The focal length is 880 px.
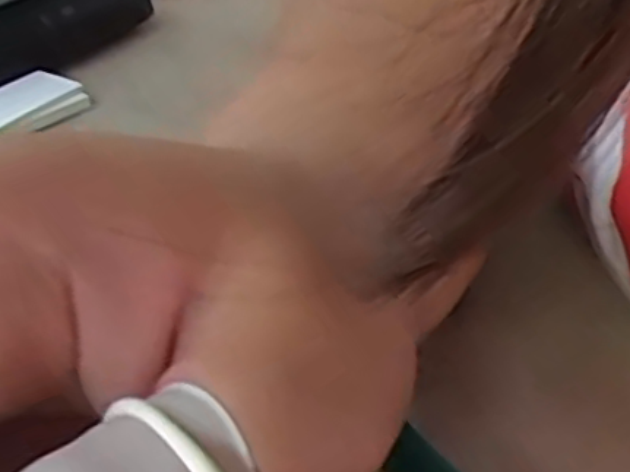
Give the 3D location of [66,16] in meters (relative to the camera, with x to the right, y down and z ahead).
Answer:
(-0.108, -0.095, 0.378)

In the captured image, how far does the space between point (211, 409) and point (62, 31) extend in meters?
0.316

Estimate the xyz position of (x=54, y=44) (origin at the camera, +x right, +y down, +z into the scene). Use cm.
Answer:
(-11.1, -8.2, 37.3)

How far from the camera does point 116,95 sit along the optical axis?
1.205ft

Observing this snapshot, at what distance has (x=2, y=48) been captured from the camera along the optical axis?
0.356 metres

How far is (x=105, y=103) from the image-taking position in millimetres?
360

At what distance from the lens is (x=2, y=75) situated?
0.360m

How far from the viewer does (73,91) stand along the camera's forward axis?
1.171 ft

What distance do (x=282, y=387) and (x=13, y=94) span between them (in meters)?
0.293

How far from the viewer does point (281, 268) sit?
0.354 feet

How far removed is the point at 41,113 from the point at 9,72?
0.093 ft

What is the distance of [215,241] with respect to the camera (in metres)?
0.107

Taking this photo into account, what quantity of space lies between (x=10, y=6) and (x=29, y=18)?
11 mm

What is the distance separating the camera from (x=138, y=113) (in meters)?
0.359

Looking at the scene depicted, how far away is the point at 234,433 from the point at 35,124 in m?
0.283

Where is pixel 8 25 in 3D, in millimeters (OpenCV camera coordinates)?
(-128, -88, 364)

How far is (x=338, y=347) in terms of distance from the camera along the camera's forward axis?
0.341 feet
